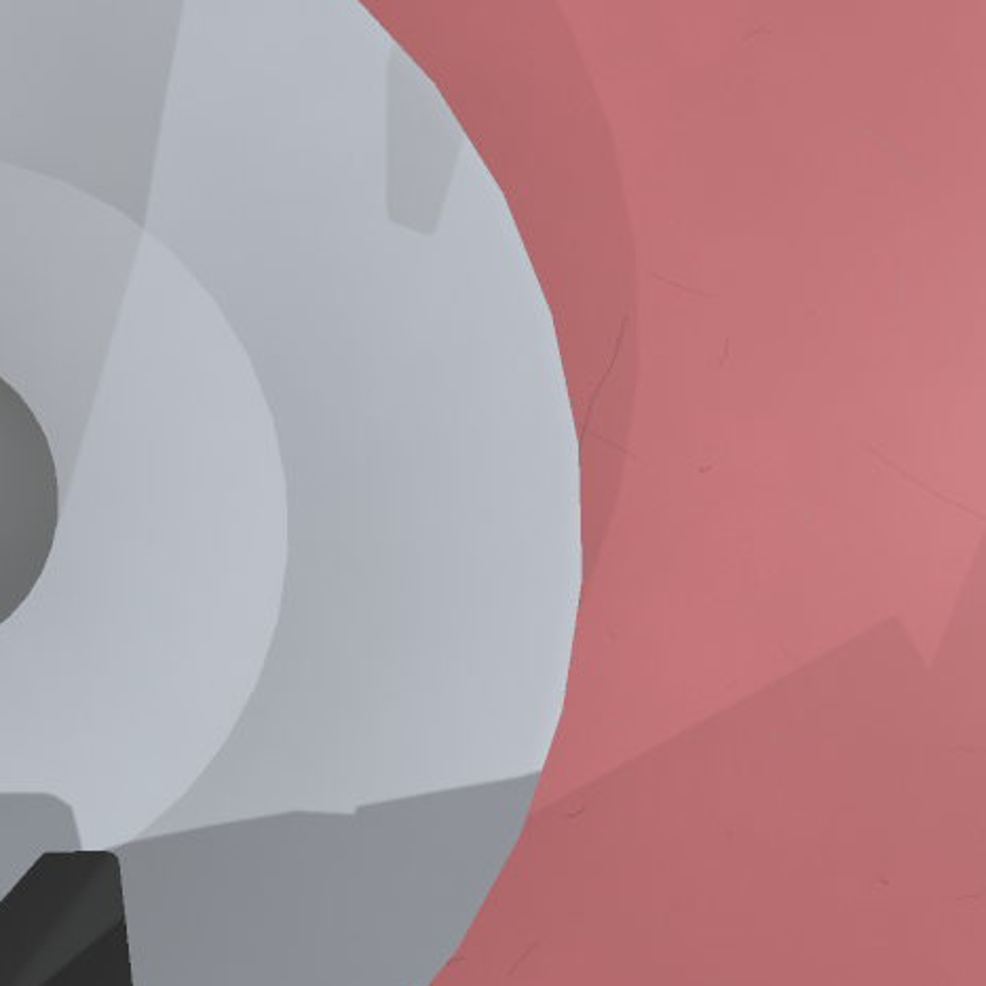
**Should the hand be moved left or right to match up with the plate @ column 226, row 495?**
left

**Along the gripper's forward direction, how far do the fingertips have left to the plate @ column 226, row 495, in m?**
0.065

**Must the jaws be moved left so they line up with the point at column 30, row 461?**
yes

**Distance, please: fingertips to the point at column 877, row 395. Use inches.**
3.9

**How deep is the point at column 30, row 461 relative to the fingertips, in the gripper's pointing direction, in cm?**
5.9

